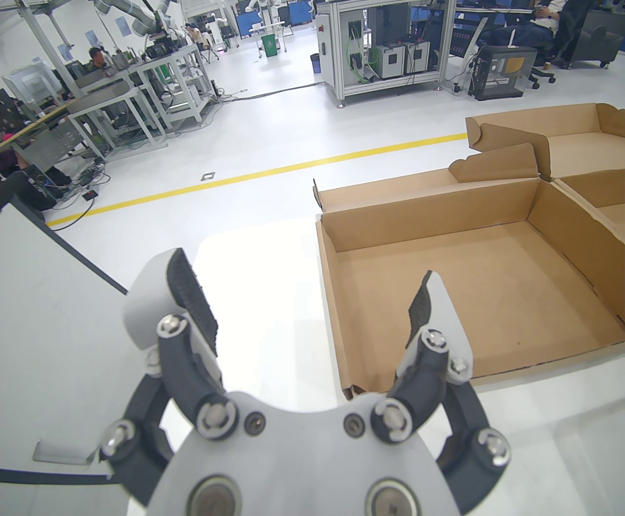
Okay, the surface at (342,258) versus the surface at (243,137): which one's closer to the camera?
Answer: the surface at (342,258)
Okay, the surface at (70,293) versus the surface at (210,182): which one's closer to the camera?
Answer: the surface at (70,293)
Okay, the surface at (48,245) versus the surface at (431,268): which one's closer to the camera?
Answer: the surface at (431,268)
